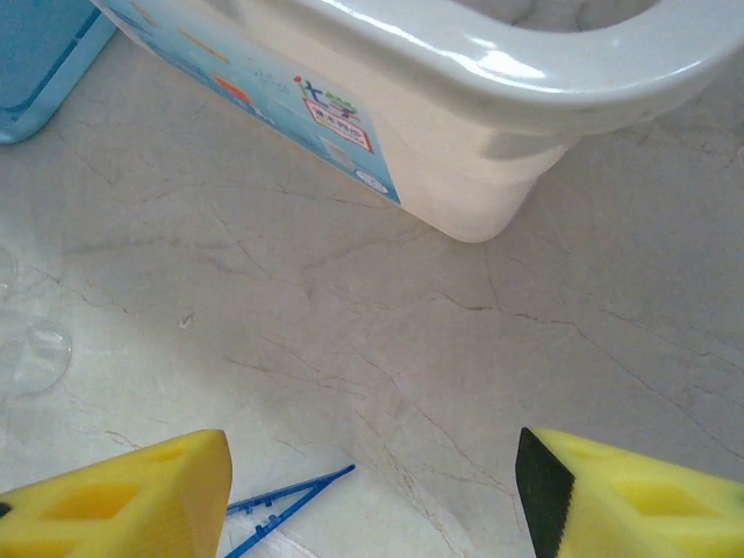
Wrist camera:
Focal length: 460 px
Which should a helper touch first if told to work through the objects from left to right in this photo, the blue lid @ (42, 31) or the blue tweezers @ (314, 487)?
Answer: The blue lid
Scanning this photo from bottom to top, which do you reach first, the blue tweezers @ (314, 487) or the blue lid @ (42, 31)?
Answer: The blue tweezers
